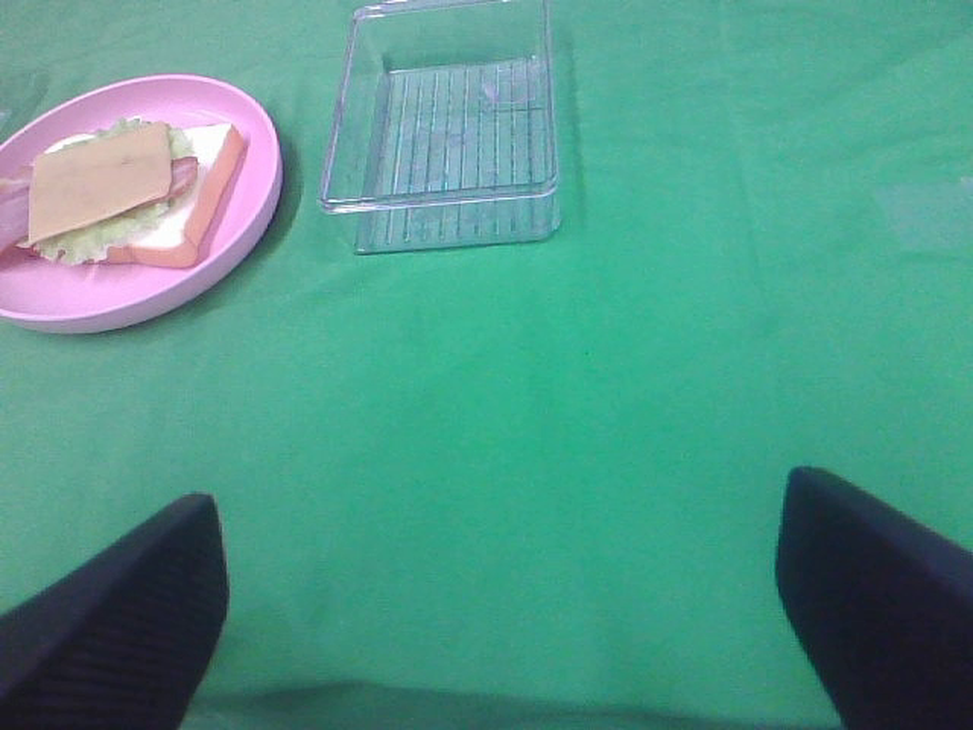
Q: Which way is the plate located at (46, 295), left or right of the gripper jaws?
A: left
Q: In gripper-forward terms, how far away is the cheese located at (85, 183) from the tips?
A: 37.4 cm
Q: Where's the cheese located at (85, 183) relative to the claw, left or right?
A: left
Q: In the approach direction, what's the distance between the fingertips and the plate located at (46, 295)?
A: 33.2 cm
